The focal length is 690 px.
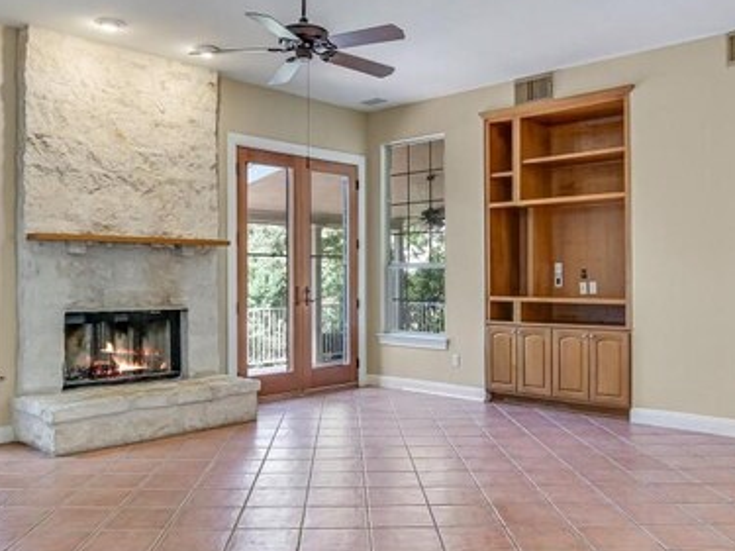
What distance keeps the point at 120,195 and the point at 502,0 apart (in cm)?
339

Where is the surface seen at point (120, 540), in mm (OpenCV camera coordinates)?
(-1198, 1285, 3292)

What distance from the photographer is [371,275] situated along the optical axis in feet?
26.7

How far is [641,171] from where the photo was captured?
6.05 meters

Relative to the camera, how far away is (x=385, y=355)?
8.05 meters

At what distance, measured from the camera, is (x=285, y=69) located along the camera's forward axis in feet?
15.6

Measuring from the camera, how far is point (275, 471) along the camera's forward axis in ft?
14.7

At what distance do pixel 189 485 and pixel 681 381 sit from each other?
4.07 meters

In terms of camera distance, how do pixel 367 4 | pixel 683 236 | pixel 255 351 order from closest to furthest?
pixel 367 4, pixel 683 236, pixel 255 351

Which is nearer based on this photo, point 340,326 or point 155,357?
point 155,357

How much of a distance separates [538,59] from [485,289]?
7.45ft

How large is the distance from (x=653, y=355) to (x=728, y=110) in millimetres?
2079

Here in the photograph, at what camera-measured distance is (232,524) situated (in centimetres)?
352

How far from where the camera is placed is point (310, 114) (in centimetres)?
755

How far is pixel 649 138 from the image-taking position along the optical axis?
600cm

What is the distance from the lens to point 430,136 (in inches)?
302

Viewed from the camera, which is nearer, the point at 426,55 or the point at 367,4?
the point at 367,4

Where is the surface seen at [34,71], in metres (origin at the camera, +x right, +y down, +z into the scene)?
(-2.58, -1.57, 5.30)

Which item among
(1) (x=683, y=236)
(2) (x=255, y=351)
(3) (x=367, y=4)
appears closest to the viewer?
(3) (x=367, y=4)

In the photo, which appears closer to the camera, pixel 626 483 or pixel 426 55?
pixel 626 483

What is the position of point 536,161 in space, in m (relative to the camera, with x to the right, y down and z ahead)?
(1.62, -1.09, 6.69)

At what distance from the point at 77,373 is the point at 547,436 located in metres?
3.91

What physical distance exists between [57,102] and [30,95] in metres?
0.21
